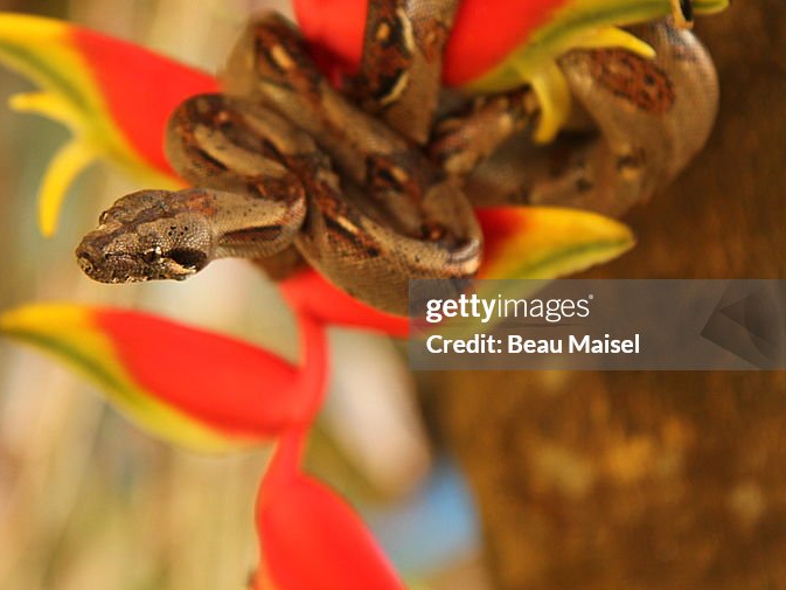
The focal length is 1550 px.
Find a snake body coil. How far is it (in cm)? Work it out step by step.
Pixel: (397, 134)
Endpoints: (77, 249), (703, 53)
Size in the image = √((703 - 77)² + (249 - 53)²) = 656 px
Actual size ≈ 16.0 cm
Depth = focal length × actual size / size in the image = 1550 × 16.0 / 656 = 37.8 cm
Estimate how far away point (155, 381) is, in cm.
38.7
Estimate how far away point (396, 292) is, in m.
0.36
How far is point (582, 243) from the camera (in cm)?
35.0
